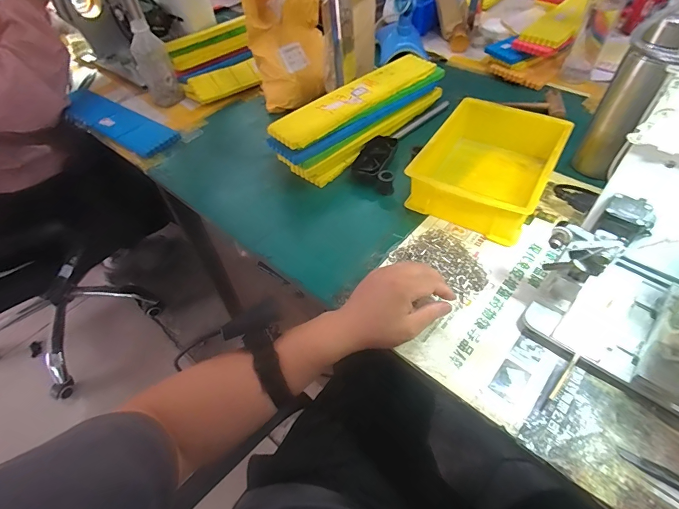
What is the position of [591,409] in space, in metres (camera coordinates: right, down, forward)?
(0.260, 0.160, 0.389)

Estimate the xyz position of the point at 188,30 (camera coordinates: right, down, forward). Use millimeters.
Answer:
(-361, -537, 918)

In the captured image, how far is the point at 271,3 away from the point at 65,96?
1.520 feet

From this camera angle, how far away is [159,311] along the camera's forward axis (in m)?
1.33

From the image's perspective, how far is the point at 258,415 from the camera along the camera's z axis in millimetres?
410

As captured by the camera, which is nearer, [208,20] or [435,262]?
[435,262]

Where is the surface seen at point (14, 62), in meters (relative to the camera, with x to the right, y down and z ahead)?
(-0.588, -0.348, 0.694)

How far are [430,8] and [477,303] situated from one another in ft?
2.70

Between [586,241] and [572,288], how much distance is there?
3.06 inches

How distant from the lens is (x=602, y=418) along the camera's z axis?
38.3 cm

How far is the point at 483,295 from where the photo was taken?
1.592 ft

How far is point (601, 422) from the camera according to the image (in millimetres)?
381

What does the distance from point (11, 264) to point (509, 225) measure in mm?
1099

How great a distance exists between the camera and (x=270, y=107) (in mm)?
777

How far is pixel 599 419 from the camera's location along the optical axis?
15.09 inches

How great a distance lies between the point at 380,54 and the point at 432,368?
0.80 m

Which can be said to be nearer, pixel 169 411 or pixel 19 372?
pixel 169 411

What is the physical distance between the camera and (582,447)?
1.208 feet

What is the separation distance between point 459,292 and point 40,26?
0.91 m

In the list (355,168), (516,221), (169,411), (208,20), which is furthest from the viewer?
(208,20)

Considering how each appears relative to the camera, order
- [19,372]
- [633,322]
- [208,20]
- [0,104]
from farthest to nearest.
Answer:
[19,372]
[208,20]
[0,104]
[633,322]

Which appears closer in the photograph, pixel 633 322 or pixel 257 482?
pixel 633 322

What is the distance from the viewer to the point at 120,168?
100.2cm
